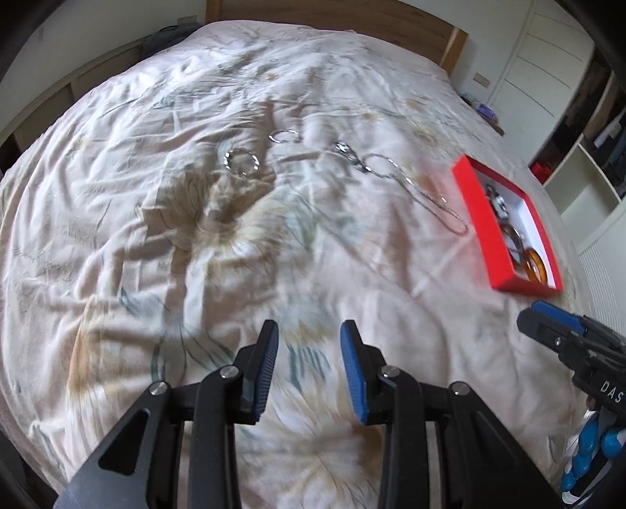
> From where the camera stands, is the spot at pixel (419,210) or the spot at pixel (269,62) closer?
spot at pixel (419,210)
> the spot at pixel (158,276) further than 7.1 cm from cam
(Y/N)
Y.
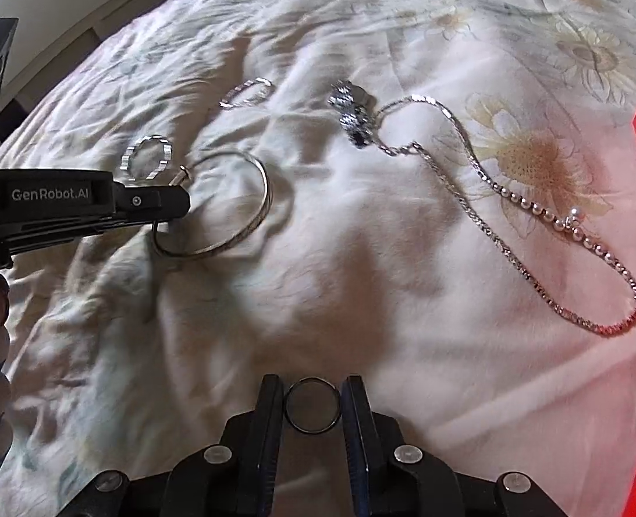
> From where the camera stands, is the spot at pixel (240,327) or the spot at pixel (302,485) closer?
spot at pixel (302,485)
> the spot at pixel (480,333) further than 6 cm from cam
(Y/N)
Y.
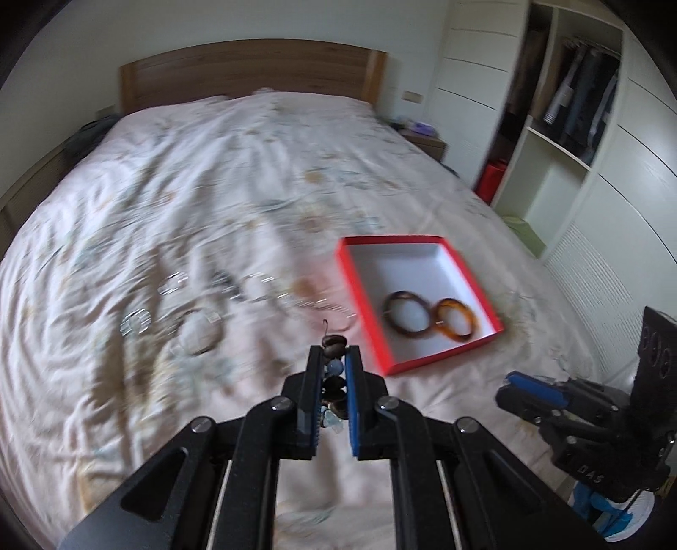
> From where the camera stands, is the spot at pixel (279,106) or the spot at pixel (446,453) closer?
spot at pixel (446,453)
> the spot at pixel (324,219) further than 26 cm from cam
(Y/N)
Y.
